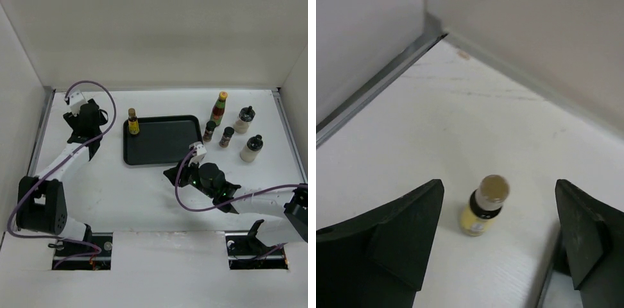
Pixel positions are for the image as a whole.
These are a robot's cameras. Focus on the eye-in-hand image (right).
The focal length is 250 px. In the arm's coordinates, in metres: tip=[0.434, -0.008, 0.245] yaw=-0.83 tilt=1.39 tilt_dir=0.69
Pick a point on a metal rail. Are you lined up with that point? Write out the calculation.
Metal rail: pixel (370, 84)
Going straight down, the gripper lands at: (456, 247)
Offset right in the picture: about -0.181 m
Offset up in the picture: about 0.282 m
Picture right, in the arm's axes = (cos(yaw), sin(yaw)) = (cos(-0.83), sin(-0.83)) = (0.675, -0.738)
Picture up, in the arm's axes = (-sin(yaw), cos(yaw)) = (0.738, 0.675)
Move = offset right * picture right + offset up * picture up = -0.181 * (0.675, -0.738) + 0.282 * (0.738, 0.675) = (0.086, 0.324) m
Target = tip + move = (0.434, -0.008) + (0.086, 0.324) = (0.520, 0.316) m
Length of the move = sqrt(0.086^2 + 0.324^2) = 0.335 m
Lined up (within 0.02 m)? 0.335 >= 0.02, so no
